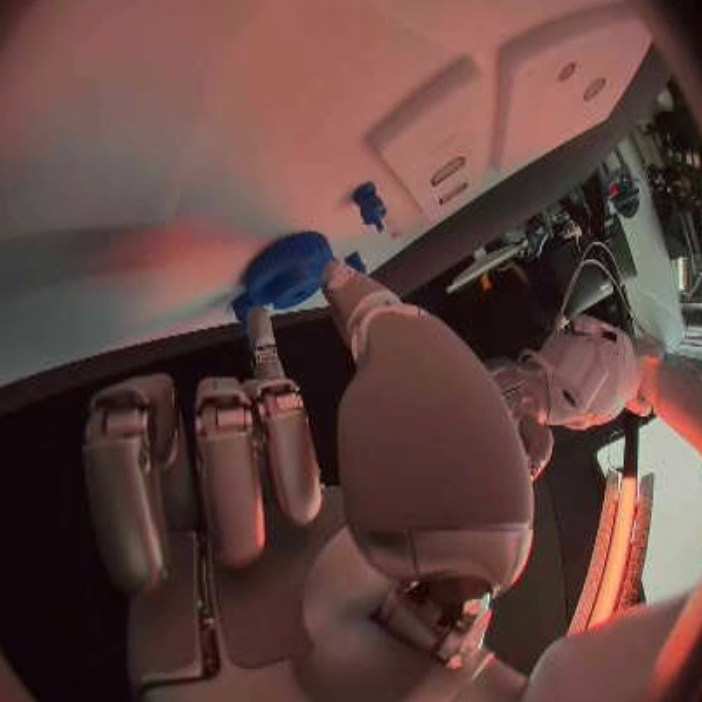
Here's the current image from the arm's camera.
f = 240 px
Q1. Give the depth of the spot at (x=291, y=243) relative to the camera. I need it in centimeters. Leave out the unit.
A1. 12.3

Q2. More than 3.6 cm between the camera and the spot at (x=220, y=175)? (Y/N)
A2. Y

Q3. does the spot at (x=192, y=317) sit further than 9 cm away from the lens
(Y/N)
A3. Y

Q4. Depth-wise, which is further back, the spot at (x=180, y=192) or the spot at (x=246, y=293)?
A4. spot at (x=246, y=293)

